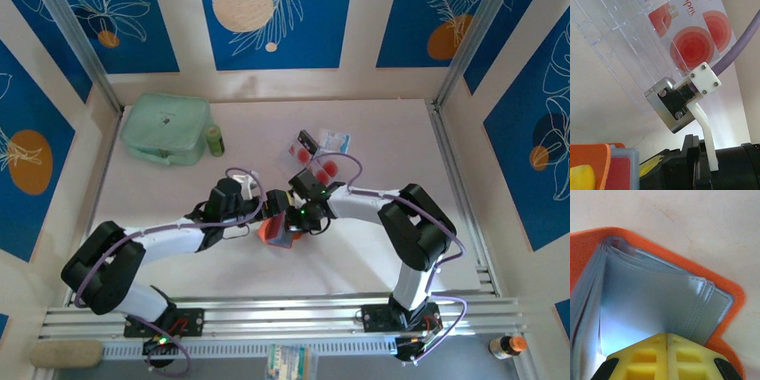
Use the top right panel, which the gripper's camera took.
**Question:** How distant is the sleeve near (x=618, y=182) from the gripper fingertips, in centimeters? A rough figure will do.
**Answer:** 4

